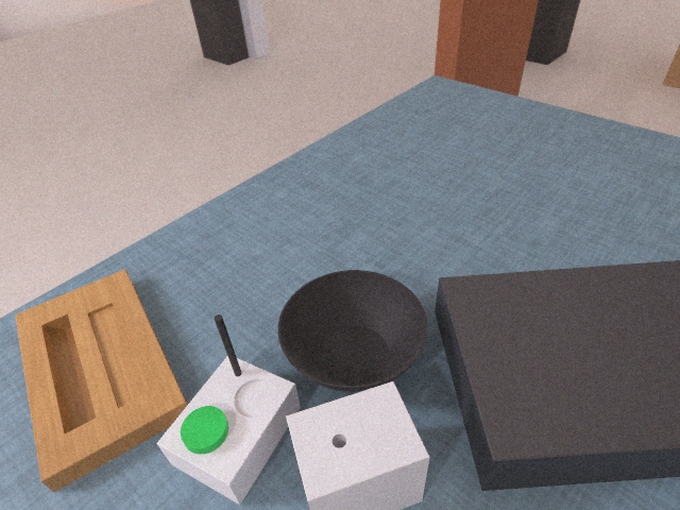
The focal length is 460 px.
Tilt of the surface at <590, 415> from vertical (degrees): 90
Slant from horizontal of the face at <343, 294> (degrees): 57
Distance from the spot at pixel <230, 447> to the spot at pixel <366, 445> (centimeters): 10.1
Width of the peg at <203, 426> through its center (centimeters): 3.2
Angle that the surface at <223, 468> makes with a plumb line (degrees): 90
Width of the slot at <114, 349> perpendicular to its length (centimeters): 2.3
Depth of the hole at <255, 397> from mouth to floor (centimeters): 0.3
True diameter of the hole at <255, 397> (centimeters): 3.2
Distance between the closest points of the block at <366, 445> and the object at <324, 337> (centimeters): 1.4
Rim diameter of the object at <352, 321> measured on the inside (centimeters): 11.9
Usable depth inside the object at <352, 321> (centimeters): 4.4
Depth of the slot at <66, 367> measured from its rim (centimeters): 1.7
